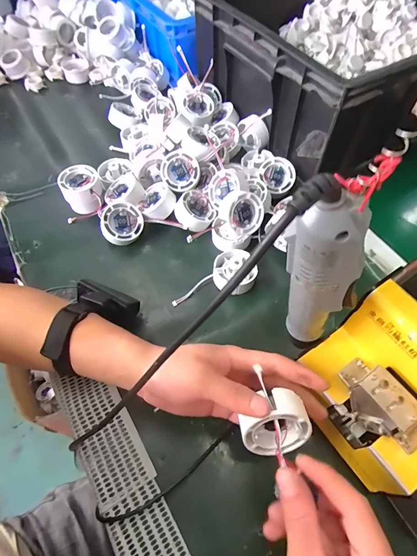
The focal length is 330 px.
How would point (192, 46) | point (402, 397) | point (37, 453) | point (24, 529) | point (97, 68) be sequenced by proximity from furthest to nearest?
point (37, 453) → point (97, 68) → point (192, 46) → point (24, 529) → point (402, 397)

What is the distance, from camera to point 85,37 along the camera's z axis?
0.651 m

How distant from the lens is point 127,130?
55.2cm

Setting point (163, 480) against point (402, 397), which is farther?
point (163, 480)

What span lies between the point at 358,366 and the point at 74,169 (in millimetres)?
432

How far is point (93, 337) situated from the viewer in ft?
0.993

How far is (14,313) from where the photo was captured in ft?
1.068

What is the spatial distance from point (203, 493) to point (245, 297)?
0.215 meters

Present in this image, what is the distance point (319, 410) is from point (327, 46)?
0.599 meters

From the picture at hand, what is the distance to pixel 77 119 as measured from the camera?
0.717 meters

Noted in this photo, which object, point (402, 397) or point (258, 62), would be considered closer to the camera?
point (402, 397)

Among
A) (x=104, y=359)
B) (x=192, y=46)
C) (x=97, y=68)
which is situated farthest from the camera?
(x=97, y=68)

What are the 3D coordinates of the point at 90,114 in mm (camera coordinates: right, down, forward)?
(-250, -346, 694)

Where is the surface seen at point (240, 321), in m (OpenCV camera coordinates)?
(0.041, 0.056, 0.419)

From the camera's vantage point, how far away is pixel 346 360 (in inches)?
11.24

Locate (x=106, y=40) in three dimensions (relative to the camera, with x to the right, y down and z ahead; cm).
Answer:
(-19.6, -45.7, 63.1)

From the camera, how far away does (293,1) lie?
0.591 meters

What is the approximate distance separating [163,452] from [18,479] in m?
0.909

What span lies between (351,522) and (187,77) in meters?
0.651

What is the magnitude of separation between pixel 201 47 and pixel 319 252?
541mm

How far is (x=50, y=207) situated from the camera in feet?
1.605

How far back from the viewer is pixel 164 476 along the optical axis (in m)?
0.308

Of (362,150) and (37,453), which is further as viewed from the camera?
(37,453)
